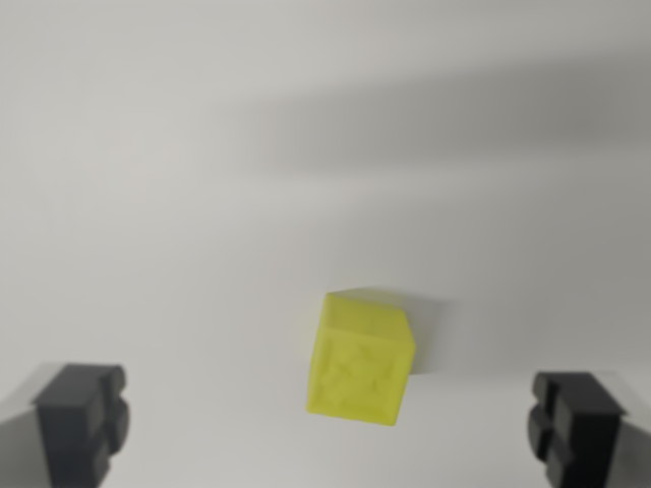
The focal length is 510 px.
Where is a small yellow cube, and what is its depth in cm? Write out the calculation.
Location: (364, 348)
Endpoints: (350, 418), (374, 302)
Size in pixels = sqrt((374 - 350)^2 + (418 - 302)^2) = 118 px
True size ≈ 7.4 cm
Depth = focal length * true size / size in pixels = 510 * 7.4 / 118 = 32.0 cm
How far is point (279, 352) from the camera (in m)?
0.35
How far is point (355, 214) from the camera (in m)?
0.33
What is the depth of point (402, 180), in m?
0.32
